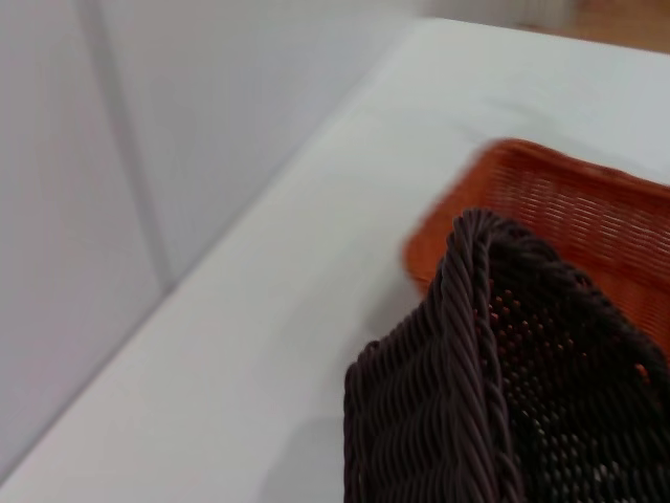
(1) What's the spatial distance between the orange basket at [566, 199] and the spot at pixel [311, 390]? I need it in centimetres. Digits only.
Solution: 28
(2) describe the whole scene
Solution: A dark brown woven basket fills the lower right, close to the camera and in fairly sharp focus. Behind it is a blurry orange-red woven basket on a white surface. A pale wall with a grey vertical seam runs along the left, and there's a patch of brown in the top right corner.
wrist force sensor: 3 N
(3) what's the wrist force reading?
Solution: 3 N
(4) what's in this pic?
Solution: Two woven baskets, one dark brown and one orange-red, sit at the right of the view over a white surface beside a pale wall.
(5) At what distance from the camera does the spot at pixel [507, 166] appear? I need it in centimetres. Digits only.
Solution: 58
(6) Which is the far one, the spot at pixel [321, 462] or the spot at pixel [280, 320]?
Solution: spot at pixel [280, 320]
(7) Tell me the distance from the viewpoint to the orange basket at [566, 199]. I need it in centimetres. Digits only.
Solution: 57
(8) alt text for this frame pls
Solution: A dark brown woven basket in front of an orange-red one on a white surface.
